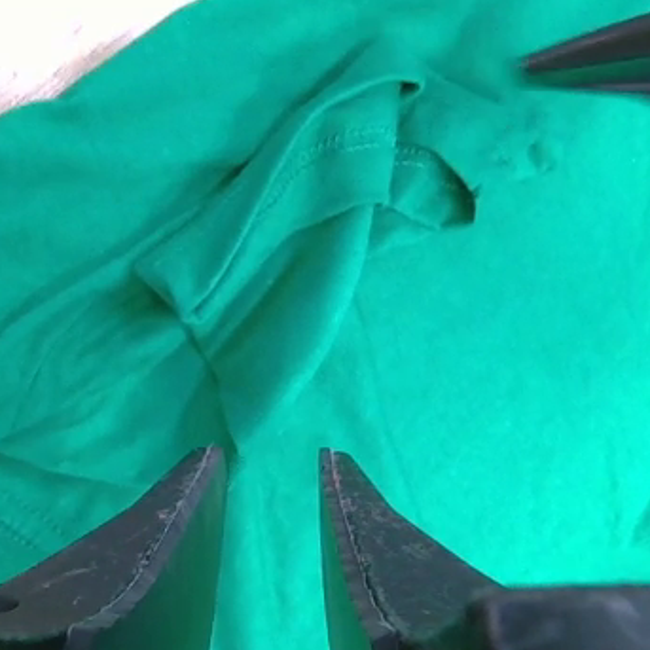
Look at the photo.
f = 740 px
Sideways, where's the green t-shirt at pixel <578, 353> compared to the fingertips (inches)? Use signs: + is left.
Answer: -4.7
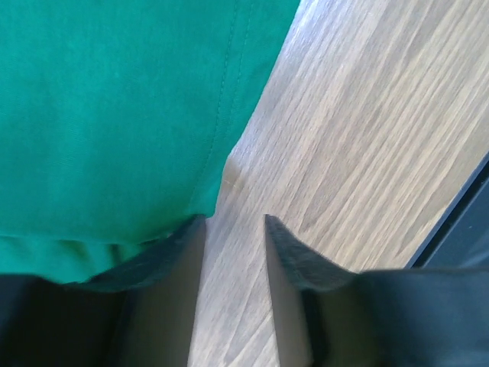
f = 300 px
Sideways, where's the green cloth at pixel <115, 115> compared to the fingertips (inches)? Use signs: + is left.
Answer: 1.7
